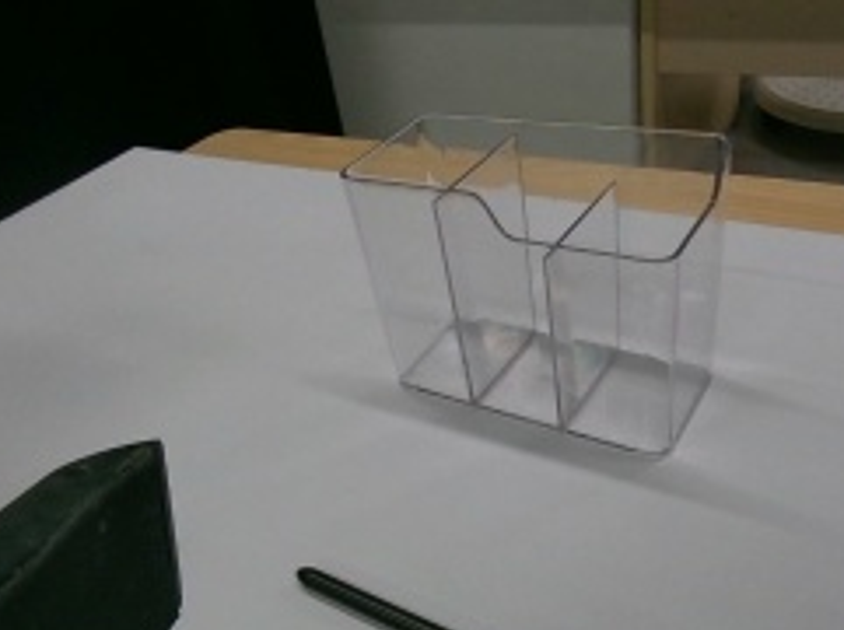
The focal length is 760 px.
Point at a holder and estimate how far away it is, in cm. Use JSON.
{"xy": [579, 288], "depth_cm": 25.1}
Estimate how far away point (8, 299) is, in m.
0.47
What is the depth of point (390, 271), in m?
0.30
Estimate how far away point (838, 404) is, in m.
0.29
